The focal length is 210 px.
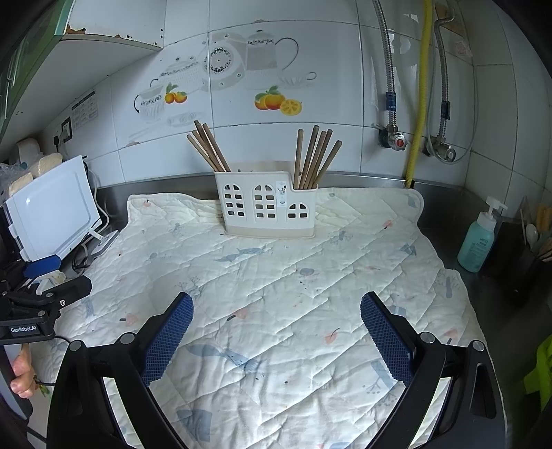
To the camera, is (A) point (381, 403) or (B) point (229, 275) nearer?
(A) point (381, 403)

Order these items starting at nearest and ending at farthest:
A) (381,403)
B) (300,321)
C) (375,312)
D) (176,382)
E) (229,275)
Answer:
(375,312), (381,403), (176,382), (300,321), (229,275)

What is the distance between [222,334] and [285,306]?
9.5 centimetres

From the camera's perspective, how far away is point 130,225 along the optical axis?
50.9cm

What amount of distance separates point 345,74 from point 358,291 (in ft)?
1.371

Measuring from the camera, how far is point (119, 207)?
1.819ft

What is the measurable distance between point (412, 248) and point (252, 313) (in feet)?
1.109

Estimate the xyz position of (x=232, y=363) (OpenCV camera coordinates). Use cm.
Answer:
(-5.0, 14.9, 21.1)

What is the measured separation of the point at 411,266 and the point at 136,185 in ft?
2.300

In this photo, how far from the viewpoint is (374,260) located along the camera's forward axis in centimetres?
35.5

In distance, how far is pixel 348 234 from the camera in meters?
0.430

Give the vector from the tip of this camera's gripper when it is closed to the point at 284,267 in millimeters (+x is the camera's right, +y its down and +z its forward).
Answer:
(14, 18, 226)

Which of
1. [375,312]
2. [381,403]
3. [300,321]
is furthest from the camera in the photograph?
[300,321]

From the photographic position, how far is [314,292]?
30.4 centimetres

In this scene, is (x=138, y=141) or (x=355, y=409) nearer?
(x=355, y=409)

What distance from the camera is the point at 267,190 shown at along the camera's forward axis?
1.235 ft

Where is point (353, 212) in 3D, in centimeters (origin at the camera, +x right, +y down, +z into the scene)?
(17.4, -5.1, 45.1)

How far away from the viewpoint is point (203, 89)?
0.375m

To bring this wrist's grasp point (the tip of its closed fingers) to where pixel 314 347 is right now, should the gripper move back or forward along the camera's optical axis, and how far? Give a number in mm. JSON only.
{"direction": "forward", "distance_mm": 97}

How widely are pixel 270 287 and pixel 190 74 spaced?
1.588 ft

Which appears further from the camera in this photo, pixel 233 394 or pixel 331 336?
pixel 331 336

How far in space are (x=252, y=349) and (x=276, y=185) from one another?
0.266 metres

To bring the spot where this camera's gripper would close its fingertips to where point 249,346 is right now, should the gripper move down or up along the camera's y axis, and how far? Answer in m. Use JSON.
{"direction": "down", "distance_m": 0.098}

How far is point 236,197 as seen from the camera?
0.397 metres

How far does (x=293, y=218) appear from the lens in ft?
1.335

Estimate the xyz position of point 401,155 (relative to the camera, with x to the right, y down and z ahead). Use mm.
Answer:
(288, -181, 401)

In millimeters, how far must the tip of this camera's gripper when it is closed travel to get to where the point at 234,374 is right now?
147
